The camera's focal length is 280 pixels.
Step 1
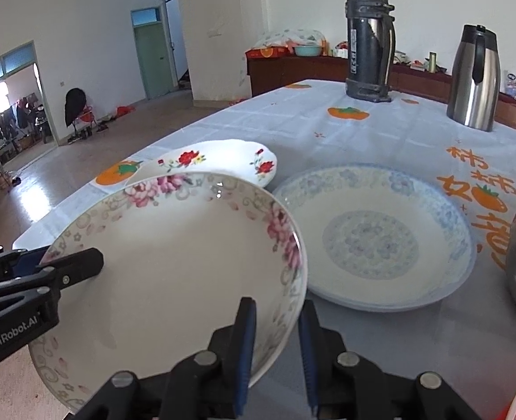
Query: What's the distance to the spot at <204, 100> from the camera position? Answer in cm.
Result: 393.4cm
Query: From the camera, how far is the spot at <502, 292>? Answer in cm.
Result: 14.8cm
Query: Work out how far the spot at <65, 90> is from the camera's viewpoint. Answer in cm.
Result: 378.4cm
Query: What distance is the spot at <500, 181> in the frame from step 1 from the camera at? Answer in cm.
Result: 28.1cm
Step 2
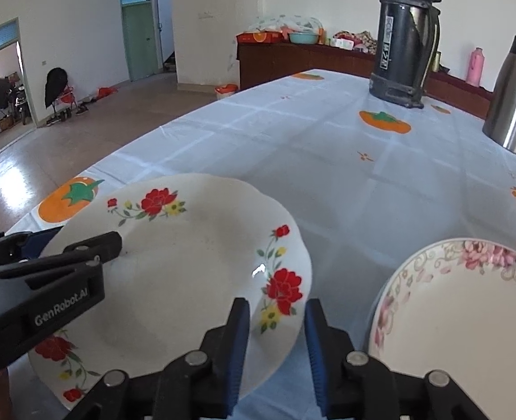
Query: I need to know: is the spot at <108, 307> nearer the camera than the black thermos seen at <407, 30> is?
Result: yes
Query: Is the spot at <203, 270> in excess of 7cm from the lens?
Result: yes
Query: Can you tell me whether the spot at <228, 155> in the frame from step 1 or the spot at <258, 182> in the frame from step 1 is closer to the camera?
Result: the spot at <258, 182> in the frame from step 1
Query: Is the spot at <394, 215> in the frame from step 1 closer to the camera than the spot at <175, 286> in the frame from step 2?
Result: no
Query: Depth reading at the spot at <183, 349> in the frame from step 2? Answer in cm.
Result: 12.5cm
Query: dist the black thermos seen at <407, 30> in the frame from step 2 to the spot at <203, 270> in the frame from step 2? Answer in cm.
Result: 55.1cm
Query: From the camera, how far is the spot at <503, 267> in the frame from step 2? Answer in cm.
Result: 12.3cm
